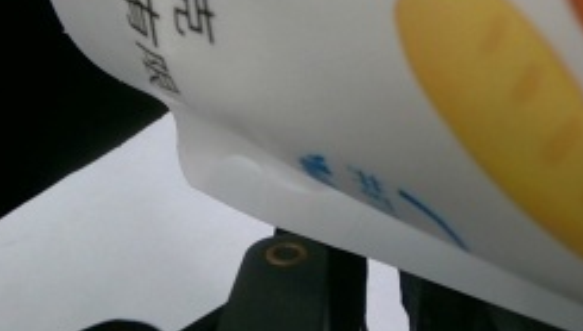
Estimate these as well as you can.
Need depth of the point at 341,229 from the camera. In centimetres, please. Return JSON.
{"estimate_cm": 6.8}

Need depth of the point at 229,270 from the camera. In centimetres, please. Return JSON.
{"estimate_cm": 24.5}

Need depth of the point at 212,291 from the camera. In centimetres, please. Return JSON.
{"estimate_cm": 23.8}

